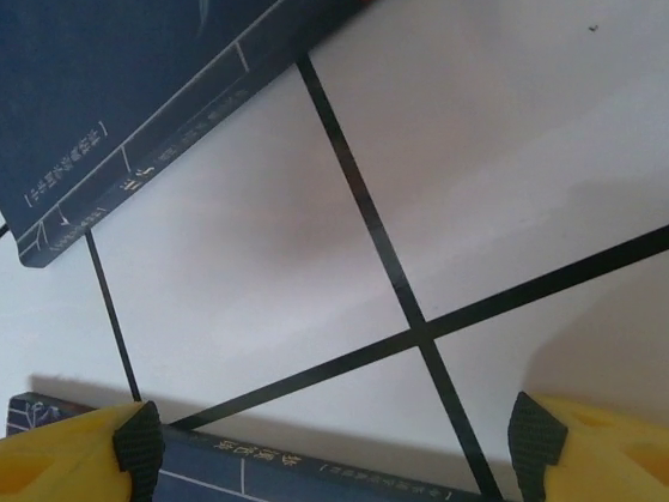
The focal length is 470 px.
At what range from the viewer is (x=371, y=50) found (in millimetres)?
109

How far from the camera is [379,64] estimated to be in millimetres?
108

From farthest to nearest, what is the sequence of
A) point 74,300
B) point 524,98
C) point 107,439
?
point 74,300 → point 524,98 → point 107,439

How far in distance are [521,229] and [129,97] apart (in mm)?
112

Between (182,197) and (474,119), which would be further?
(182,197)

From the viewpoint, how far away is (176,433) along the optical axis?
0.459ft

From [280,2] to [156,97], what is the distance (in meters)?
0.045

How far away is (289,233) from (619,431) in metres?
0.080

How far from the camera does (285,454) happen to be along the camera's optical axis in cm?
12.2

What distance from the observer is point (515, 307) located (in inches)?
3.73

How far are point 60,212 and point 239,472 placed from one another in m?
0.103

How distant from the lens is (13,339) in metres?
0.190

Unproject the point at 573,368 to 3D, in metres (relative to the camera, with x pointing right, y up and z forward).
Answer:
(0.045, -0.022, 0.090)

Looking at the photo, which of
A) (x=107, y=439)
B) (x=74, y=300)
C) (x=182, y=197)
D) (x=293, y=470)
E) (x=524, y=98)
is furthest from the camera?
(x=74, y=300)

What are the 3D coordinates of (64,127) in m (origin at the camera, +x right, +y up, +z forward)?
(-0.086, 0.039, 0.147)

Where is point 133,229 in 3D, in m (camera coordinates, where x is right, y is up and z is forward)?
(-0.065, 0.007, 0.151)

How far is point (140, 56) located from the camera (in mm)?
130

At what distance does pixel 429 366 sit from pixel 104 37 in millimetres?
126

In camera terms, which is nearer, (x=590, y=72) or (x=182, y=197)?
(x=590, y=72)

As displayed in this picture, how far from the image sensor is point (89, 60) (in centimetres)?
13.7

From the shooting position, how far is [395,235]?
0.107 meters

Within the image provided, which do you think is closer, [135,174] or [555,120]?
[555,120]
